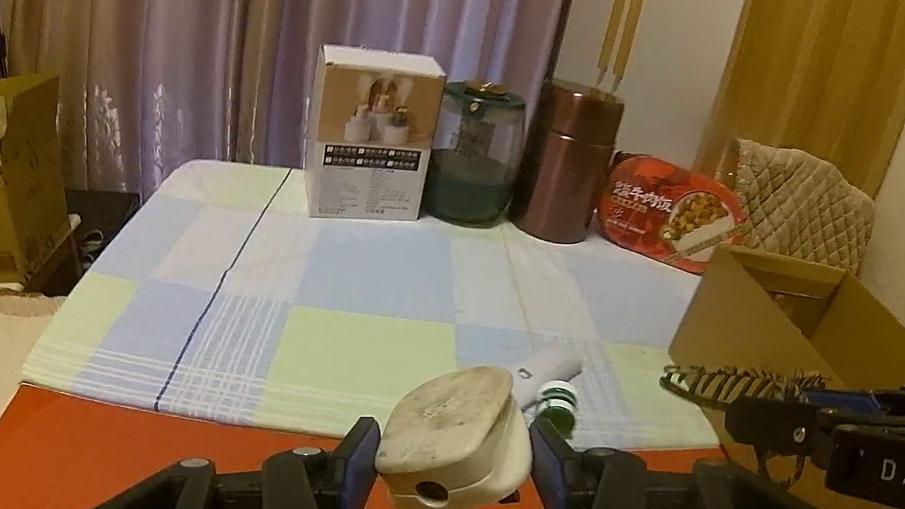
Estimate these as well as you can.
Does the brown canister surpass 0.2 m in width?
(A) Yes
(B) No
(B) No
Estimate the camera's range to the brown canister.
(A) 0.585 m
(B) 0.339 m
(A) 0.585 m
